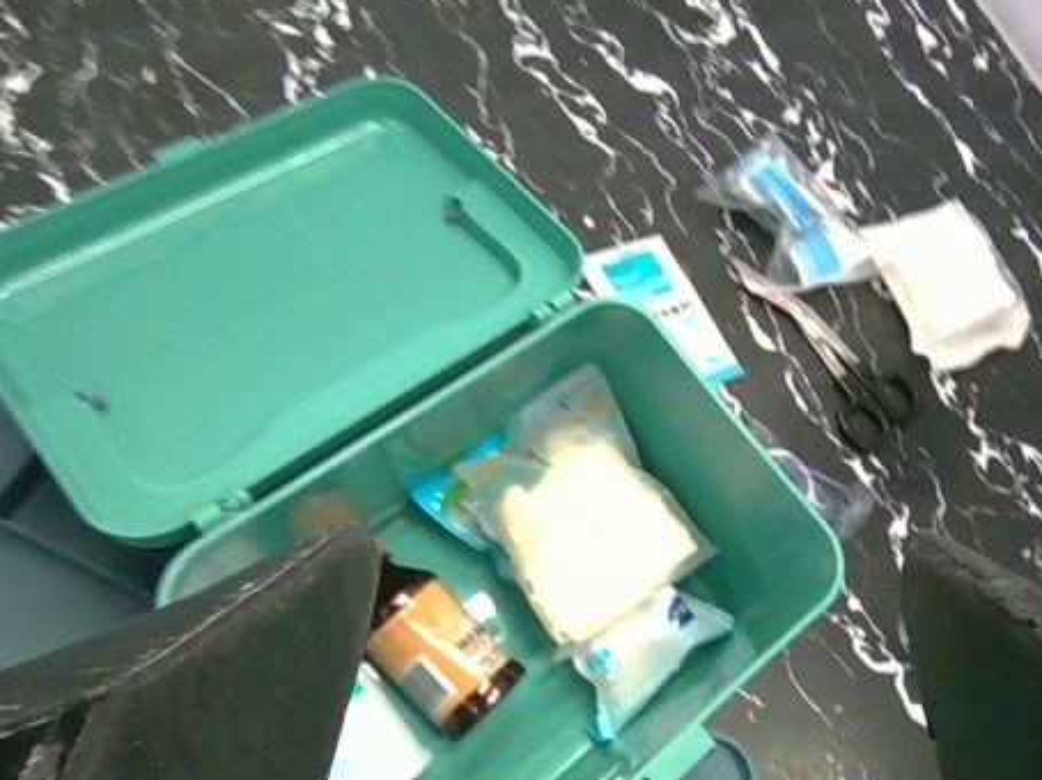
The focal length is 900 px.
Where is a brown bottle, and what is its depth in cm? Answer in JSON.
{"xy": [455, 671], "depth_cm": 37.8}
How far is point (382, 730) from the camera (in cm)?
36.4
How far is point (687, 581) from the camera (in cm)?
46.8
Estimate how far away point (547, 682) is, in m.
0.431
